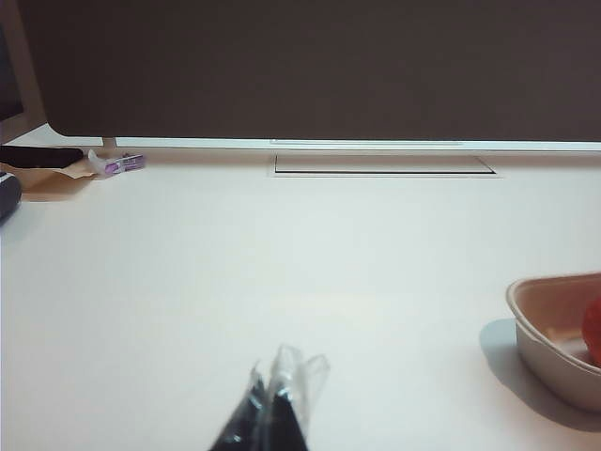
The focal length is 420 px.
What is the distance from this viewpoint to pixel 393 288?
0.418 m

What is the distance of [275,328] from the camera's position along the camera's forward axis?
363 mm

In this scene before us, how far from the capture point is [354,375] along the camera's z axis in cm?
31.7

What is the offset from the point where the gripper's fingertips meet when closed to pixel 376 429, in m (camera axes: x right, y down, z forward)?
(0.053, 0.093, 0.182)

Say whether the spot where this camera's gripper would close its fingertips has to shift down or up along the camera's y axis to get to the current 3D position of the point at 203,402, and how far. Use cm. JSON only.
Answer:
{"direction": "down", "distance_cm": 8.3}

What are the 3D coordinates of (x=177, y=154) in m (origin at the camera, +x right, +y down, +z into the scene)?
(-0.241, -0.132, 0.782)

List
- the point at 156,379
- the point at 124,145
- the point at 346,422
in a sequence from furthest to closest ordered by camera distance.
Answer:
the point at 124,145
the point at 156,379
the point at 346,422

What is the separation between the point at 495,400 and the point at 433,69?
0.615m

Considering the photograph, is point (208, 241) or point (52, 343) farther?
point (208, 241)

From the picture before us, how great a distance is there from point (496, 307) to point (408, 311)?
0.271 feet

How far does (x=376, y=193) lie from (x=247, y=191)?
7.57 inches

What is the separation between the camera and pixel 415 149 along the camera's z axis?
0.837 m

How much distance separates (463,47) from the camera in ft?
2.435

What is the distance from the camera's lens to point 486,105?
79.6 centimetres

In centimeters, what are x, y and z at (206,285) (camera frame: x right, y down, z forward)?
(-10.0, 5.7, 41.8)

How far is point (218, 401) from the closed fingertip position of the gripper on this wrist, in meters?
0.222

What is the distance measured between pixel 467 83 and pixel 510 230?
1.170ft

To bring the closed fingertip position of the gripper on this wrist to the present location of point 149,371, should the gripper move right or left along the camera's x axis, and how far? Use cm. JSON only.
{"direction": "left", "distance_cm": 10.8}

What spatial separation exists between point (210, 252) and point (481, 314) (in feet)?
0.930

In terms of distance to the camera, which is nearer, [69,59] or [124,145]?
[69,59]

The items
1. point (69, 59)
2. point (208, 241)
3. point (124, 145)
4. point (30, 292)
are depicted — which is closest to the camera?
point (30, 292)

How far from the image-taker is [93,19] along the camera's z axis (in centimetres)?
69.9

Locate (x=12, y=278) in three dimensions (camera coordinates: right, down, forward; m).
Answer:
(-0.291, 0.051, 0.421)

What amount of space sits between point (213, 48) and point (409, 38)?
335 mm

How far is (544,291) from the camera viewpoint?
1.142 feet

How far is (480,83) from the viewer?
0.774m

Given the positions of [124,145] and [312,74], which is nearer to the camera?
[312,74]
